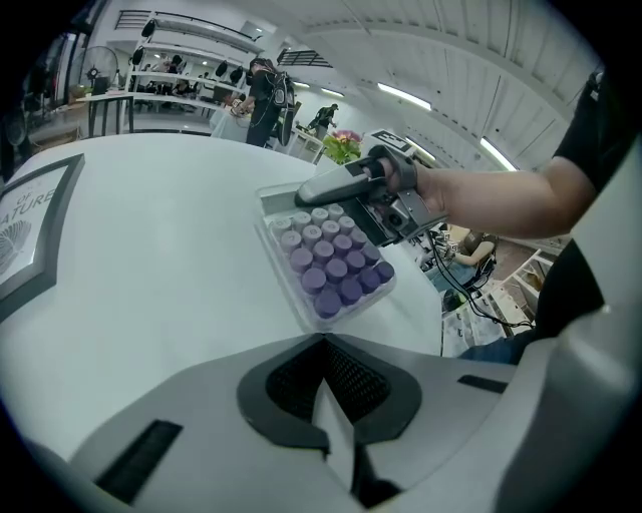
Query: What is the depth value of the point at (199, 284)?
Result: Approx. 0.10 m.
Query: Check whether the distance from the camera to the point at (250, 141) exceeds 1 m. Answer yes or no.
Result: Yes.
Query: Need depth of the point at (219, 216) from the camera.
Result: Approx. 0.14 m.
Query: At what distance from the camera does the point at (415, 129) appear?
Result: Approx. 3.37 m.
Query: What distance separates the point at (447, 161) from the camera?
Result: Approx. 3.40 m.
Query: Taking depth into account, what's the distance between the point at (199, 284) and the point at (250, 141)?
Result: Approx. 2.03 m.
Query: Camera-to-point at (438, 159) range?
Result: Approx. 3.59 m.
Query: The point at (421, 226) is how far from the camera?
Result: Approx. 0.16 m.
